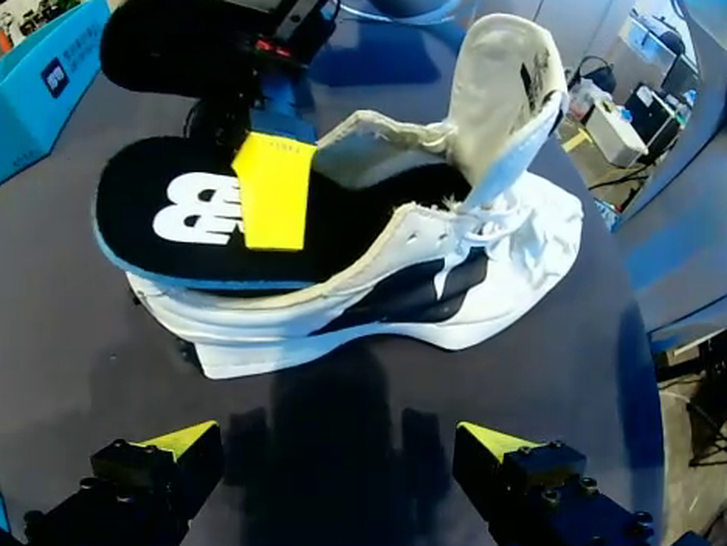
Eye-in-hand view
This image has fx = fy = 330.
camera proximity the black insole at <180, 210> vs the point at <372, 33> - the black insole at <180, 210>
the point at <104, 221> distance from viewpoint - 7.5 cm
the point at <304, 58> range from camera - 12.6 cm
estimated 3D distance, the black insole at <180, 210> to the point at <372, 33> - 46.6 cm
measured depth of the point at <467, 521> - 15.7 cm
lens-to-point at <586, 450> distance - 18.1 cm
measured depth of the point at <109, 407> - 16.2 cm
